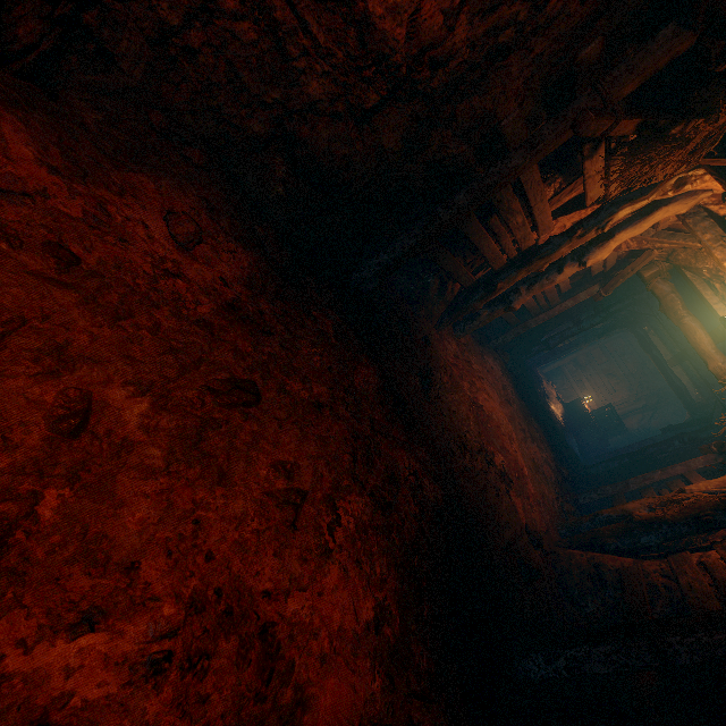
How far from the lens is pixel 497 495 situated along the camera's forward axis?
4.80 meters

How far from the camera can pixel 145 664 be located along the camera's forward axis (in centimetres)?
126

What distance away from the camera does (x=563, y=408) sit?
16.4 m

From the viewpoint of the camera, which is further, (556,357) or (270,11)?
(556,357)

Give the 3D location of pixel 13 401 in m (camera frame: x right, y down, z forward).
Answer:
(-1.31, 0.14, 1.36)

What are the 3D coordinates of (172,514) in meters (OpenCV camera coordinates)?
(-0.83, 0.66, 1.59)

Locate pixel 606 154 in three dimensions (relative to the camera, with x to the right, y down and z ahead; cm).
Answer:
(294, -252, 439)

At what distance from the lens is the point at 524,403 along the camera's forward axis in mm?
9914

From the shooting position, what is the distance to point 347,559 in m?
2.03

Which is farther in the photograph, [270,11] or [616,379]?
[616,379]

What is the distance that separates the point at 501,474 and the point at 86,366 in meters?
5.04

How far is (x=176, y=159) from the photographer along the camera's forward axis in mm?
2689

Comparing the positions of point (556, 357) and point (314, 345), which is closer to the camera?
point (314, 345)

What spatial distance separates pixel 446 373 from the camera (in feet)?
17.4

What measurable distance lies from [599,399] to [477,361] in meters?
14.3

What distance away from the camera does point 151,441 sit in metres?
1.67

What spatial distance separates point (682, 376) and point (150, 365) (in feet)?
60.4

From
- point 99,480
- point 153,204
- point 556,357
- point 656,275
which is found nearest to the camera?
point 99,480

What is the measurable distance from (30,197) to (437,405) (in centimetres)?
421

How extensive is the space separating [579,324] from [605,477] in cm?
477

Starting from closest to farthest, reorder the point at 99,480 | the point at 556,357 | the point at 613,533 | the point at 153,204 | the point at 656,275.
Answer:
the point at 99,480
the point at 153,204
the point at 613,533
the point at 656,275
the point at 556,357

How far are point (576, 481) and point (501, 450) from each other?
19.4 ft

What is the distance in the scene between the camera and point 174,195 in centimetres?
255
